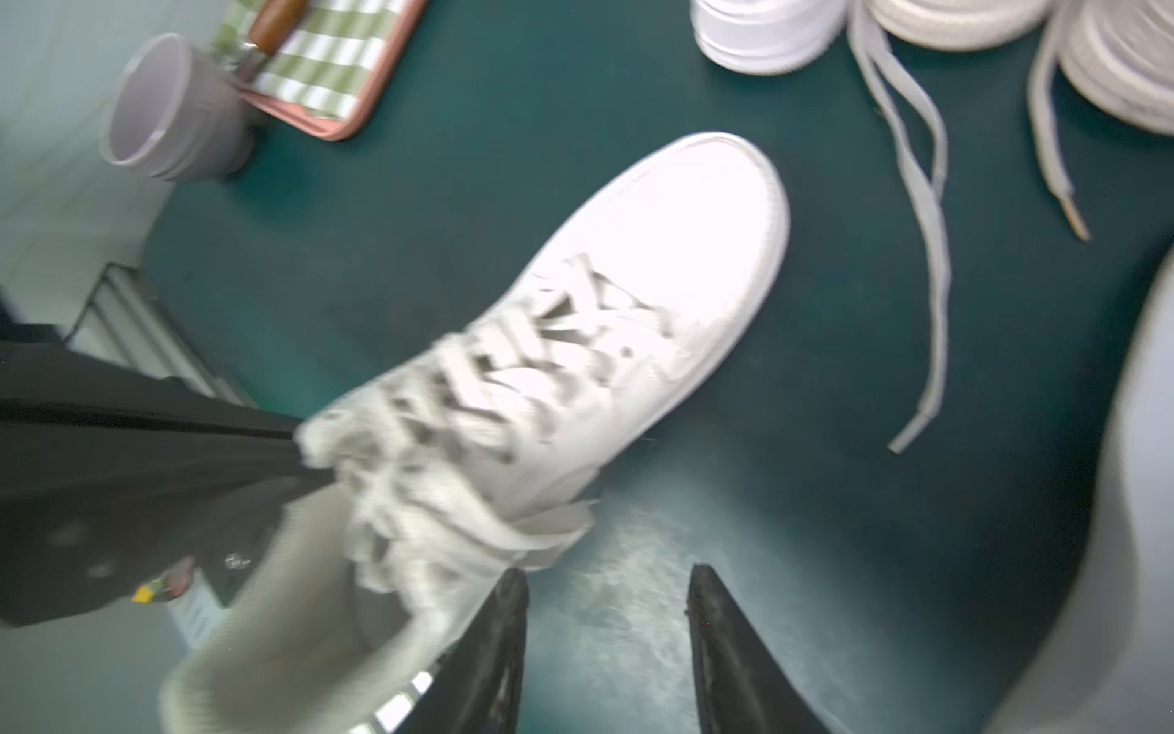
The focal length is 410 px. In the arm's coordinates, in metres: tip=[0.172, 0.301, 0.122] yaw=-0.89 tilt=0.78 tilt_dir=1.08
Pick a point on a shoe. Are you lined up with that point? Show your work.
Shoe: pixel (466, 447)
Where the gripper would land, going straight down: (679, 533)
Error right in the image: about -0.051 m
Error up in the image: about 0.034 m
Image right, in the arm's axes = (cos(yaw), sin(yaw)) = (cos(-0.89), sin(-0.89)) = (0.629, -0.777)
Image up, in the arm's axes = (-sin(yaw), cos(yaw)) = (0.777, 0.629)
Move = error right * image right + error up * image up = -0.051 * (0.629, -0.777) + 0.034 * (0.777, 0.629) = (-0.006, 0.061) m
Goal = tip + move = (0.172, 0.301) + (-0.006, 0.061) = (0.166, 0.362) m
Distance to move = sqrt((-0.006)^2 + 0.061^2) = 0.061 m
Lined up (within 0.02 m)? 0.061 >= 0.02, so no
